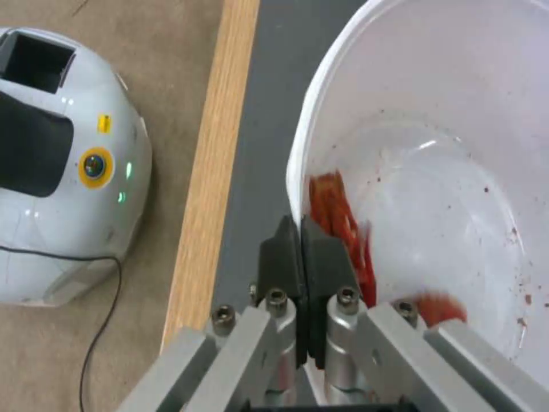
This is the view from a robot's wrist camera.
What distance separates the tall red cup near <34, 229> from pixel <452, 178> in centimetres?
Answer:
I can't find the tall red cup in this picture.
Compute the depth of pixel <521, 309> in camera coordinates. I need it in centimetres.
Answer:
19.9 cm
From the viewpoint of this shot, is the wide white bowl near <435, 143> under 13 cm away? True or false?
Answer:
false
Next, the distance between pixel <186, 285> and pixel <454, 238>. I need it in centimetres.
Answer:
20.8 cm
